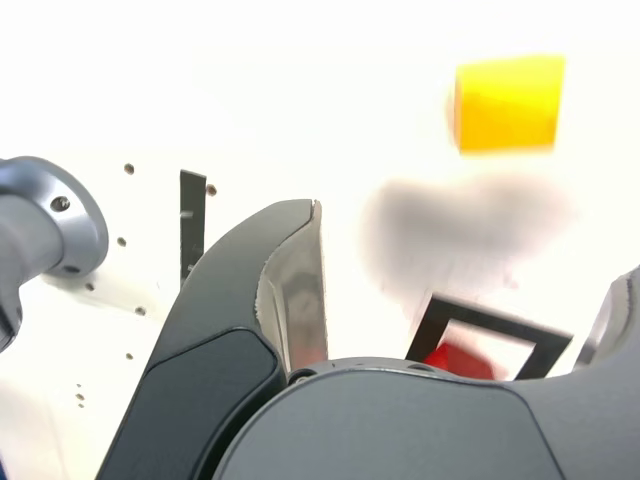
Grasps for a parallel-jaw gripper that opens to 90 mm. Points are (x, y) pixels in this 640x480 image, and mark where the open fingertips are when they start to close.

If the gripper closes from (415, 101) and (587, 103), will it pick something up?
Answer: Yes

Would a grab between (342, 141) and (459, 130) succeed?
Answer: No

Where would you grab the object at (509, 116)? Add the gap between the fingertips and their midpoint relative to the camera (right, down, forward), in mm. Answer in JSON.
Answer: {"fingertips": [[432, 106], [568, 94]], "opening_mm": 63, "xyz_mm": [90, -70, 193]}

